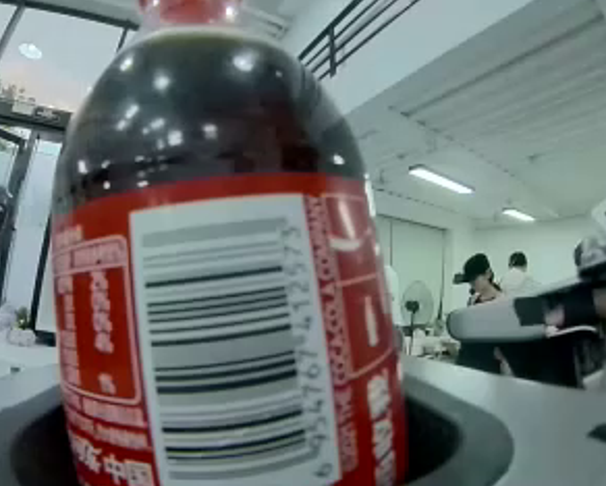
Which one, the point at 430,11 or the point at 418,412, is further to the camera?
the point at 430,11

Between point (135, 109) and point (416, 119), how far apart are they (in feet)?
11.590

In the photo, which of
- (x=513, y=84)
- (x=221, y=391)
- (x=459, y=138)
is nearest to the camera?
(x=221, y=391)

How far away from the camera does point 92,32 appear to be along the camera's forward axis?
3.236 metres

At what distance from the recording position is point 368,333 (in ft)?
0.229

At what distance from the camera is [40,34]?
2.787 meters

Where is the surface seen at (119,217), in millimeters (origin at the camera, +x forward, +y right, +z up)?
(55, -36, 5)

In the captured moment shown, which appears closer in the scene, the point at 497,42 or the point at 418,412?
the point at 418,412

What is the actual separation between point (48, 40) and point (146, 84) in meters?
5.176

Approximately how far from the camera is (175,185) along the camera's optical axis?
5.6 cm

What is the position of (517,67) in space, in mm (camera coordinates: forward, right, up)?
(2182, 1837, 1375)

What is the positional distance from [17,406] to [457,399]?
11.3cm

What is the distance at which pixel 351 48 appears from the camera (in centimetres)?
283.9

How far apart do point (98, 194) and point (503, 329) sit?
24.0 cm

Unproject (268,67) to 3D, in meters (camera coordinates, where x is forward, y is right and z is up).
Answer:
(0.072, -0.008, 0.044)

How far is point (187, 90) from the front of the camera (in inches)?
2.43

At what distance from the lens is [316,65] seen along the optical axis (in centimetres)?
340.9

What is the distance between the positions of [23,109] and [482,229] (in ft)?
25.929

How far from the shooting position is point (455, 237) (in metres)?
6.066

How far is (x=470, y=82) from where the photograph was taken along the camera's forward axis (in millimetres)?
2457

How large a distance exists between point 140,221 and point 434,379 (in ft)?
0.298

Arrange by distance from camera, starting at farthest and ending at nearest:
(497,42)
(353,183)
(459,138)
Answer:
(459,138) > (497,42) > (353,183)
